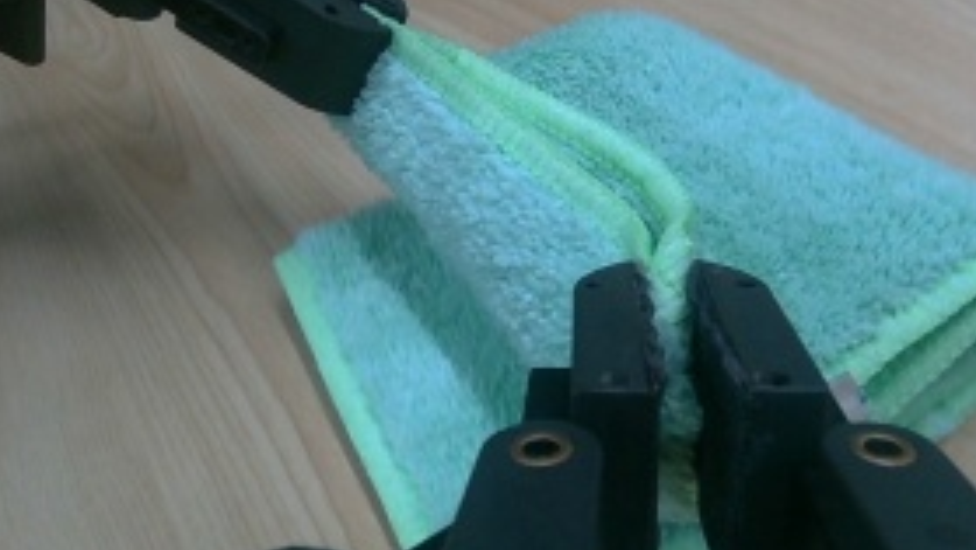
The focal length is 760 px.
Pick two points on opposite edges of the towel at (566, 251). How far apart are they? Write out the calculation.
True size ≈ 14.1 cm
Endpoints: (296, 307), (954, 171)
Size in the image = sqrt((954 - 296)^2 + (307 - 171)^2) = 672 px
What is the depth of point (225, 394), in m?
0.17
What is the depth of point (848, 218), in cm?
13.2
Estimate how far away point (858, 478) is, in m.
0.07
